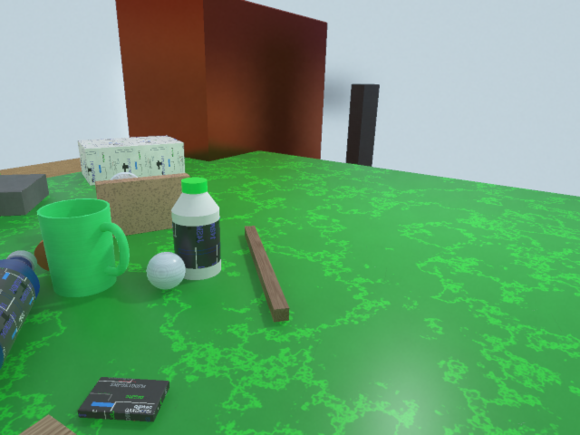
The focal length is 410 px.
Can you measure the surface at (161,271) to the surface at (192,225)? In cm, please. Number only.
6.2
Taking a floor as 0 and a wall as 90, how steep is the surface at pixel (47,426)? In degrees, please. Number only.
0
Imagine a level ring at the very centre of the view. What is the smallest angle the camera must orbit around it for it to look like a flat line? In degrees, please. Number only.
19
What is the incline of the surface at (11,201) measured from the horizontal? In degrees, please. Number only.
90
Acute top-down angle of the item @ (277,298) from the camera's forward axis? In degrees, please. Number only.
14
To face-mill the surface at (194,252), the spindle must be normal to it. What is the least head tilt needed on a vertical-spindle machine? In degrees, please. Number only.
90
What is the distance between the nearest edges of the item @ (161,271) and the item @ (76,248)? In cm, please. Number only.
2.0
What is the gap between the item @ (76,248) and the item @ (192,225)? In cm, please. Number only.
5.6
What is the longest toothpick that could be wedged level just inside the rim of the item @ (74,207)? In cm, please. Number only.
6.7
